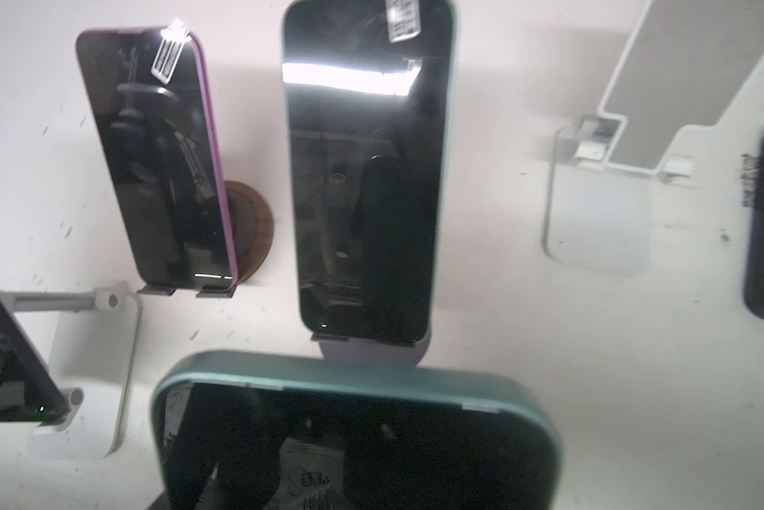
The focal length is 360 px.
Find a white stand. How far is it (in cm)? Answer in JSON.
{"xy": [97, 326], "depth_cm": 28.3}
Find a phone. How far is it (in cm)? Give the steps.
Pixel: (365, 87)
Endpoints: (291, 164), (443, 167)
Span in pixels = sqrt((443 - 291)**2 + (167 - 164)**2) = 152 px
True span ~ 6.8 cm
Depth = focal length * true span / span in pixels = 360 * 6.8 / 152 = 16.1 cm
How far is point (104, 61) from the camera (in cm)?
19.7
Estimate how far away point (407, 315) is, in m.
0.186
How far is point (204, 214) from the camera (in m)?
0.229
